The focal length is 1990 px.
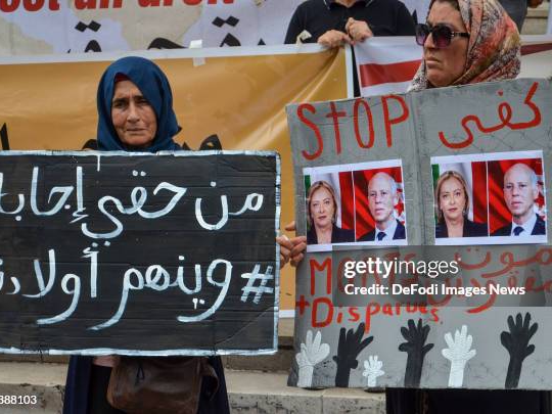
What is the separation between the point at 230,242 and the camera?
5.66m

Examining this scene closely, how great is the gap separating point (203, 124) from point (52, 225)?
4888 millimetres

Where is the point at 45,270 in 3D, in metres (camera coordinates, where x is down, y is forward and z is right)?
(0.18, 5.72, -0.66)

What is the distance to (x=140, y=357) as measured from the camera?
18.7 feet

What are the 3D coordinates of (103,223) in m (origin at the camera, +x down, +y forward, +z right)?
(0.05, 5.74, -0.50)

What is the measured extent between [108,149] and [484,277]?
1241 mm

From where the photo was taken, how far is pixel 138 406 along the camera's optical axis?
18.4 ft

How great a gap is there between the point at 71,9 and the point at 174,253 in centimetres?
647

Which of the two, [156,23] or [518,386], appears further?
[156,23]

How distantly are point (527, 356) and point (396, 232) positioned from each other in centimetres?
54

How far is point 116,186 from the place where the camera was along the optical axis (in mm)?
5750

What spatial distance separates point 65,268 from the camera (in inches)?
225

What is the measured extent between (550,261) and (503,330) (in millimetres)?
237

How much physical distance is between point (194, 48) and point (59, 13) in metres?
1.62

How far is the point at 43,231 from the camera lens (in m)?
5.76

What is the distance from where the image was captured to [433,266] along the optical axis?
226 inches

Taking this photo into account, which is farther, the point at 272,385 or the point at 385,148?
the point at 272,385

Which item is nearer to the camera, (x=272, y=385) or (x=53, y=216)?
(x=53, y=216)

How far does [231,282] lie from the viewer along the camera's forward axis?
18.5 ft

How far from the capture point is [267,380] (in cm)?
1046

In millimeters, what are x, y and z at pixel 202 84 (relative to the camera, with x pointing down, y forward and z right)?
(-654, 10609, -390)
